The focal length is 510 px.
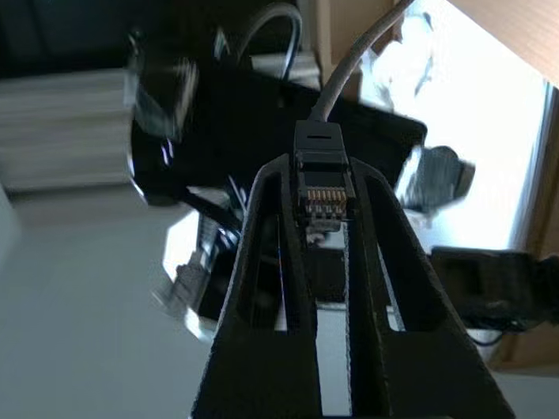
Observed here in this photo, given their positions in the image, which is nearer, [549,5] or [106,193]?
[549,5]

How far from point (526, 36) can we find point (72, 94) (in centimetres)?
255.2

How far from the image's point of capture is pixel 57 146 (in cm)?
291.4

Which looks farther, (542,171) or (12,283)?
(12,283)

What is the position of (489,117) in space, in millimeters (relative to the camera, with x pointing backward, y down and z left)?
(-1625, -295, -668)

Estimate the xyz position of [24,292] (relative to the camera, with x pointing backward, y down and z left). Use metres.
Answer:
(-2.699, 0.442, 1.358)

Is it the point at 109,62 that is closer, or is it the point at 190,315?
the point at 190,315

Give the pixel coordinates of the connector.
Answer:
[322,183]

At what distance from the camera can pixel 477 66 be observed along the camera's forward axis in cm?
164.6

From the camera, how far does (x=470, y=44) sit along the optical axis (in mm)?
1654

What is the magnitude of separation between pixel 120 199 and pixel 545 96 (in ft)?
8.189

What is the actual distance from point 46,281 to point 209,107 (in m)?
2.831

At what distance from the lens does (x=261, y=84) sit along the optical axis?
23.2 cm

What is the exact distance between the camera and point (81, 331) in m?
2.460

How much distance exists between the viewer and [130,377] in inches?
88.02

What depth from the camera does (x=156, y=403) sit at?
83.50 inches

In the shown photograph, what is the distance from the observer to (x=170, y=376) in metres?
2.222

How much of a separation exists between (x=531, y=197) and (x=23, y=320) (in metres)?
2.345
